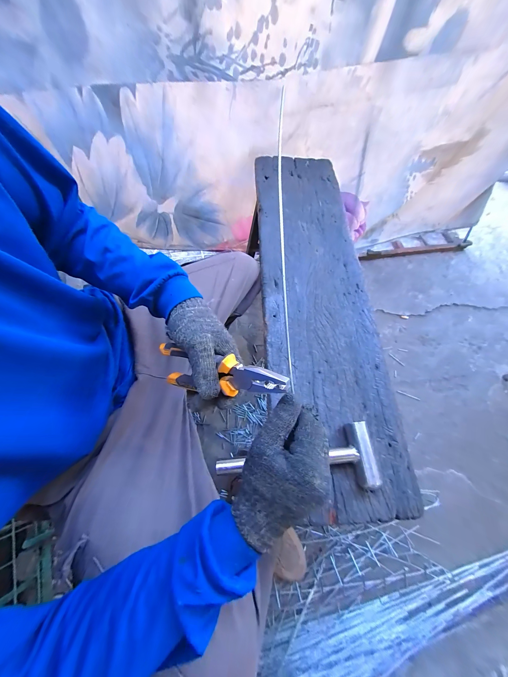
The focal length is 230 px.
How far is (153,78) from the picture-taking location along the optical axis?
0.564 meters

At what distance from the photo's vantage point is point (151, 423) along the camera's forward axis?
36.2cm

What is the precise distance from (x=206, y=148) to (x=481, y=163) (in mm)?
1106

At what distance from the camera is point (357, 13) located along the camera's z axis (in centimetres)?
58.7

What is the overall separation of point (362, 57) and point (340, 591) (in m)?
1.502

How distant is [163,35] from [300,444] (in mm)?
887

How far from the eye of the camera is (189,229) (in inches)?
32.64

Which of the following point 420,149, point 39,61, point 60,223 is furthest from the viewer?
point 420,149

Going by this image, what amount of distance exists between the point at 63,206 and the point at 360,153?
999 mm

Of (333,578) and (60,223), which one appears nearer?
(60,223)

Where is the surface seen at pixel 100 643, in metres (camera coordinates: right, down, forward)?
(-0.128, 0.255, 0.190)

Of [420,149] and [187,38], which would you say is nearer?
[187,38]

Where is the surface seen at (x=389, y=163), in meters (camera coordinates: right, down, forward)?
(0.516, -0.668, 0.864)

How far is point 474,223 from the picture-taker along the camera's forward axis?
109.1 centimetres

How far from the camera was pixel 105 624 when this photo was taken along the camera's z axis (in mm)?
196

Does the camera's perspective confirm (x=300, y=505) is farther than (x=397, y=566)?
No

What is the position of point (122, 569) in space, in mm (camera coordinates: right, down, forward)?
(-135, 238, 233)

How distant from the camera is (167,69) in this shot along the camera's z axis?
0.560 metres

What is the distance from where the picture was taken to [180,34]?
20.59 inches

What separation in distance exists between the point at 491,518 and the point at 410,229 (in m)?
1.167

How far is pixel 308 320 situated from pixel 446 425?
72.8 cm

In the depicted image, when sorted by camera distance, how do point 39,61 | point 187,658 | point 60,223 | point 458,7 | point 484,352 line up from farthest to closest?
point 484,352 → point 458,7 → point 39,61 → point 60,223 → point 187,658

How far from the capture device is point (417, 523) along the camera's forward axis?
2.176 feet
